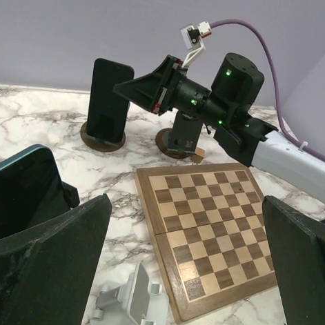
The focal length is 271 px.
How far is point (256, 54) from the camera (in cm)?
75.1
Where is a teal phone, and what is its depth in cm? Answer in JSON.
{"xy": [16, 200], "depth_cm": 20.4}
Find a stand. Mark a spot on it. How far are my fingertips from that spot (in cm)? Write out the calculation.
Where the fingertips would meet: pixel (185, 203), depth ≈ 14.9 cm
Stand: pixel (103, 136), depth ≈ 52.8 cm
Ahead = object depth - fingertip depth = 52.8 - 14.9 = 37.9 cm
Right of the fingertips ≈ -17.6 cm
Down from the fingertips ≈ -8.3 cm
Straight-line distance = sqrt(ahead^2 + right^2 + down^2) = sqrt(37.9^2 + (-17.6)^2 + (-8.3)^2) = 42.6 cm
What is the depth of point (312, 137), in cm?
90.8
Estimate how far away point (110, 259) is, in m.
0.440
